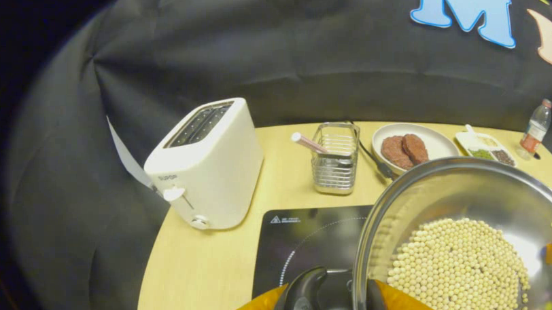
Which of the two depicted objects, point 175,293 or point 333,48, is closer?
point 175,293

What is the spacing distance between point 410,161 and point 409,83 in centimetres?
12.8

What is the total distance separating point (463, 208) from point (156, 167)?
21.7 centimetres

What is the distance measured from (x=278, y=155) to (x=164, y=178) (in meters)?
0.140

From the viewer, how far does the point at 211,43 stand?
0.241m

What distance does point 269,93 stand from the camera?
27.8 centimetres

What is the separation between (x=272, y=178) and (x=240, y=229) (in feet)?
0.226

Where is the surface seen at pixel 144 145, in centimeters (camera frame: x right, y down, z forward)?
(-23.7, -3.0, 33.6)

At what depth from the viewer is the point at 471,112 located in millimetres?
225

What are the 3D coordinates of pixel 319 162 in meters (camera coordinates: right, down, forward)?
(0.034, 0.006, 0.167)

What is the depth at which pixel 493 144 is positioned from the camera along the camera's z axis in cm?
18.4

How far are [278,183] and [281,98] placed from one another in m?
0.136

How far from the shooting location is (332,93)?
26.4 cm

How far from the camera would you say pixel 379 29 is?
19.2 centimetres

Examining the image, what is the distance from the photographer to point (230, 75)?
26.8cm

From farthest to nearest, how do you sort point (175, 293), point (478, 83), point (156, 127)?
point (156, 127)
point (478, 83)
point (175, 293)

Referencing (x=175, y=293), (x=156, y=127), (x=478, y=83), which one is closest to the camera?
(x=175, y=293)

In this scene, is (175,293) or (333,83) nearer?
(175,293)

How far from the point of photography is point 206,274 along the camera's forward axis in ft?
0.468

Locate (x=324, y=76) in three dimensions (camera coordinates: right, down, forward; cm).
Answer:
(5.4, -11.3, 24.9)

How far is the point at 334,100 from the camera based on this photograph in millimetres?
269

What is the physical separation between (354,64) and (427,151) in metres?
0.148

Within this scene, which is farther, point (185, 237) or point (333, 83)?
point (333, 83)
